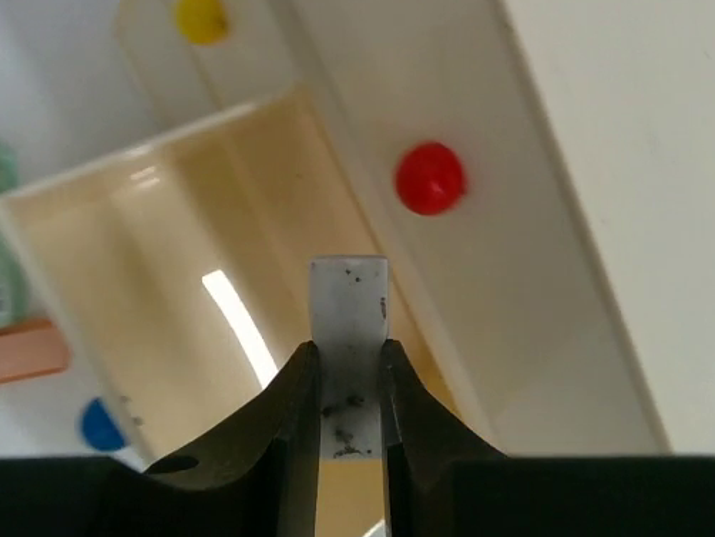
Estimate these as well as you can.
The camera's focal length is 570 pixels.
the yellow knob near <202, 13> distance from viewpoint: 19.5 cm
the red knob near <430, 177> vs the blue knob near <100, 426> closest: The red knob
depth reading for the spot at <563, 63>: 11.8 cm
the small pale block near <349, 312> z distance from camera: 14.2 cm
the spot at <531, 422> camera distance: 17.7 cm
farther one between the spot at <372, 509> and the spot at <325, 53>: The spot at <372, 509>
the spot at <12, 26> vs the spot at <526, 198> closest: The spot at <526, 198>
